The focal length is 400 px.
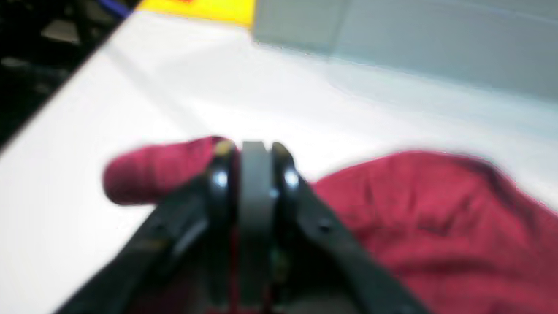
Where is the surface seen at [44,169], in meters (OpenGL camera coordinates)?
(-0.212, -0.011, -0.341)

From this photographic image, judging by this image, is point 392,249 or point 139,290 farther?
point 392,249

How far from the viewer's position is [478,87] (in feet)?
1.626

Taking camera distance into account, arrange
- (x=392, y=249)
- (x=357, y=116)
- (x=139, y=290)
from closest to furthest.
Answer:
(x=139, y=290) → (x=392, y=249) → (x=357, y=116)

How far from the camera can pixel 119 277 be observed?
0.066 m

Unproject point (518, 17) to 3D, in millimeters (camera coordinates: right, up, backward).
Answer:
(236, 137, -429)

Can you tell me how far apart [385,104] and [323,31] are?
0.114m

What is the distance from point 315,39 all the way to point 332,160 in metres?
0.178

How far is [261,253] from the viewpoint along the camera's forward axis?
0.101m

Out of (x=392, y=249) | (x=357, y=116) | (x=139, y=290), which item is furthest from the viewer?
(x=357, y=116)

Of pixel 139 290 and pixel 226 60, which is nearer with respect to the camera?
pixel 139 290

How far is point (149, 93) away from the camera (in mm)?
432

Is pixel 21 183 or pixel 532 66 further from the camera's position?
pixel 532 66

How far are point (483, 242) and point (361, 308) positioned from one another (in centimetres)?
32.1

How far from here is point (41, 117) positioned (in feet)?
1.258

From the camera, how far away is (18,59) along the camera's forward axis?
1068 mm

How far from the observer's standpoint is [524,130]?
18.30 inches

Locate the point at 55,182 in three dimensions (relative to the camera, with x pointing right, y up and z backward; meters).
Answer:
(-0.197, -0.023, -0.332)

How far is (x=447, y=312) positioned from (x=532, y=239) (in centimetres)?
11.7

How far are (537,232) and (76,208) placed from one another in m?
0.394

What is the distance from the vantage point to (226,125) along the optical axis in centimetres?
41.2

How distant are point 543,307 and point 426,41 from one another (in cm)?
29.1

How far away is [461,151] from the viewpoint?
425 mm
